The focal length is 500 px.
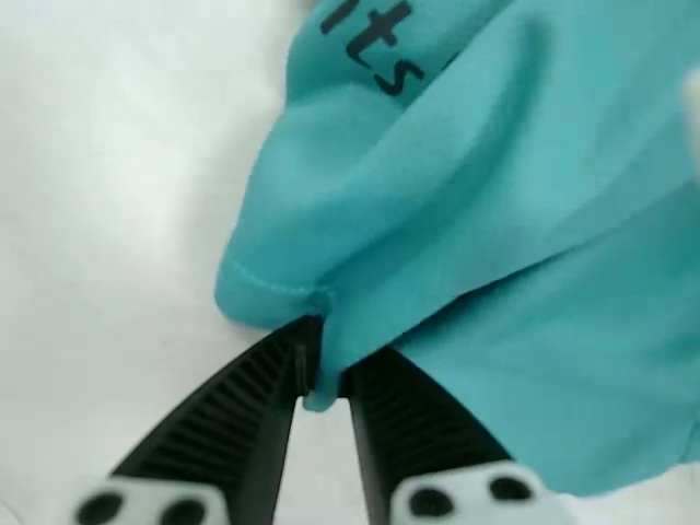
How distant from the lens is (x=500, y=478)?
7.8 cm

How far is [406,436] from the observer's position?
3.59 inches

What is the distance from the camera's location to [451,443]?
8.9cm

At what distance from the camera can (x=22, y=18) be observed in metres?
0.113

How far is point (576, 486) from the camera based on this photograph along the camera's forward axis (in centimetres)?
15.0

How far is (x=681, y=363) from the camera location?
0.134 meters

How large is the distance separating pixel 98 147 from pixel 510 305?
4.35 inches

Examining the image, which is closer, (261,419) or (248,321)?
(261,419)

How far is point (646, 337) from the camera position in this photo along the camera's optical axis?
0.132 m

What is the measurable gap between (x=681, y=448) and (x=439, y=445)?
99 mm

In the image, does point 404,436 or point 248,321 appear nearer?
point 404,436

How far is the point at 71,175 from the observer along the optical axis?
127 mm

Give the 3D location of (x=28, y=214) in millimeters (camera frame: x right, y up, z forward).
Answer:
(-81, 11, 131)

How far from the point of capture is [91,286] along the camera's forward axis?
0.138 m

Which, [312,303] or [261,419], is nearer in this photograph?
[261,419]

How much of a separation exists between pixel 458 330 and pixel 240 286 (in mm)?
58

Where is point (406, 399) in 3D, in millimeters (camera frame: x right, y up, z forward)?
(14, -29, 102)

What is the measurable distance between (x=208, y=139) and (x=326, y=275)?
0.044 metres

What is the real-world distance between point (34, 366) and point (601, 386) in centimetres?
16.2

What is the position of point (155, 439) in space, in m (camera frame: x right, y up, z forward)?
(-0.032, -0.032, 0.087)

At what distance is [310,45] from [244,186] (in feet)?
0.124
